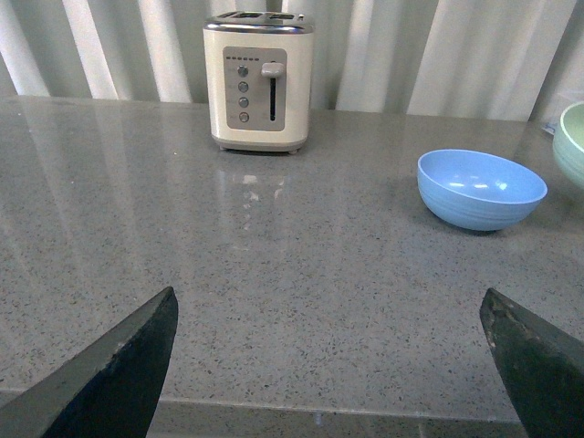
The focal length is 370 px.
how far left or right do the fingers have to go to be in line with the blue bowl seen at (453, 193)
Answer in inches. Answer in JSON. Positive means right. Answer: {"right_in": 6.0}
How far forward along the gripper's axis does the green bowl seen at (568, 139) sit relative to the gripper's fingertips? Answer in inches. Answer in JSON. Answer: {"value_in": 11.4}
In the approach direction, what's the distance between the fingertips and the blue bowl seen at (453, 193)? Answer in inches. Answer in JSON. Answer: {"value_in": 10.0}
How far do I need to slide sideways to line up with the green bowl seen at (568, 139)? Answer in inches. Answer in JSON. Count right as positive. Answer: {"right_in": 10.9}
